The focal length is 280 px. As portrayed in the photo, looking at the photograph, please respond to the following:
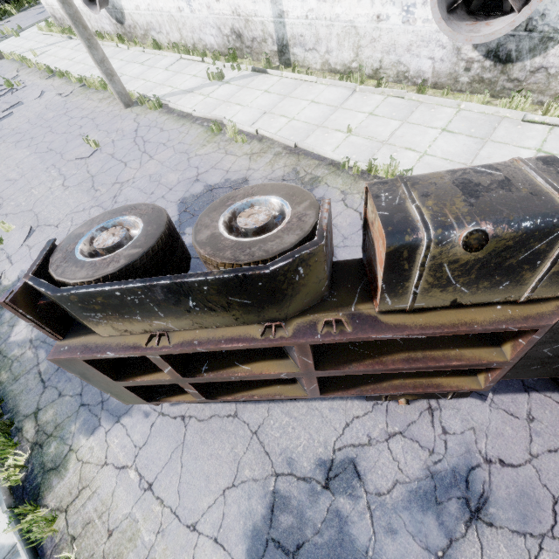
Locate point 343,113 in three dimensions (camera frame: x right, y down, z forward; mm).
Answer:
(1854, -4779, 8070)

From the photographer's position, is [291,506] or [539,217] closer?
[539,217]

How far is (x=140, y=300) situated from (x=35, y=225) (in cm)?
817

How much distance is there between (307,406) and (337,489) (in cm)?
105

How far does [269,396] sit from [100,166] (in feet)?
30.9

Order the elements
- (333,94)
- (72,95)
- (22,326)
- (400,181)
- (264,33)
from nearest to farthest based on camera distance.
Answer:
(400,181)
(22,326)
(333,94)
(264,33)
(72,95)

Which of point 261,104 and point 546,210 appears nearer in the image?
point 546,210

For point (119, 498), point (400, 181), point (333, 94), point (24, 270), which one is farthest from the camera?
point (333, 94)

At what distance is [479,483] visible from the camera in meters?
3.42

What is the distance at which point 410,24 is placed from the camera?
7180 millimetres

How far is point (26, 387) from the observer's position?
5.27 m

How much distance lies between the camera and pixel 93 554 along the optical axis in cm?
375

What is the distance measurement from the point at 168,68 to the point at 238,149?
7995mm

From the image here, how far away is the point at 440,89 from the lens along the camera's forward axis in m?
7.81

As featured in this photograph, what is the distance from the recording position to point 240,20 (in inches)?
402

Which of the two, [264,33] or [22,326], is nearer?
[22,326]

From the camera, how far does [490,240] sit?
5.95ft

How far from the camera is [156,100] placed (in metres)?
10.2

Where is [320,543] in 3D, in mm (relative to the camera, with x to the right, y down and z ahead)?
(494, 3211, 3396)

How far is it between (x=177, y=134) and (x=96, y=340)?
847 centimetres

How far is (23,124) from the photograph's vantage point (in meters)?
12.1

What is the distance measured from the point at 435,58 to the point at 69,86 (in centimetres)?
1591

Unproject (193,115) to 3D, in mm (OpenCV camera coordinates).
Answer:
(-2970, -5653, 9648)
